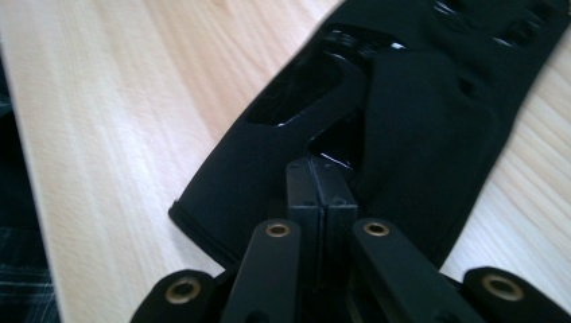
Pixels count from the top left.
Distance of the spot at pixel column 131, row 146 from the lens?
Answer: 136 millimetres
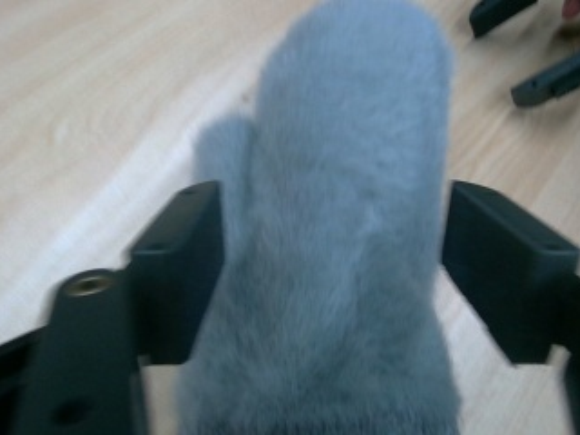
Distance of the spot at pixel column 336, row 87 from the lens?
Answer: 142 millimetres
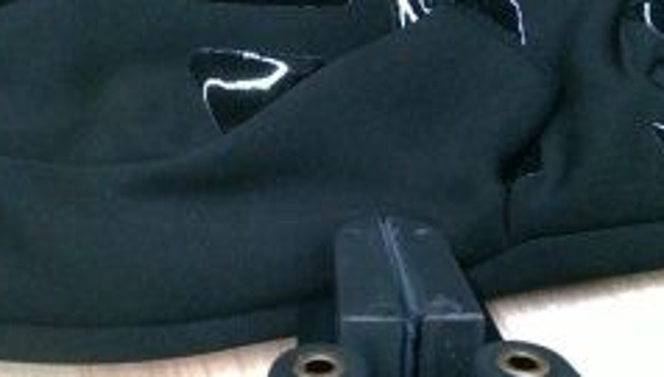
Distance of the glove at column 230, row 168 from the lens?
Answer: 131 millimetres
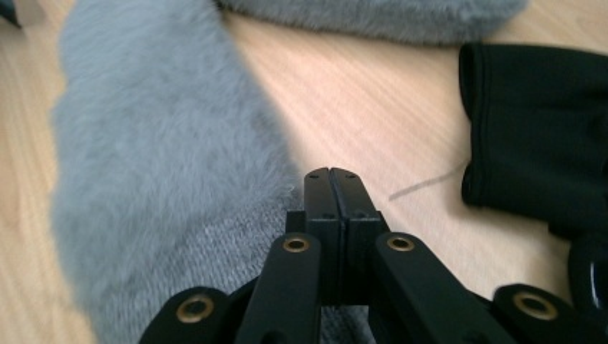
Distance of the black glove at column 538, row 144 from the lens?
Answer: 131 millimetres
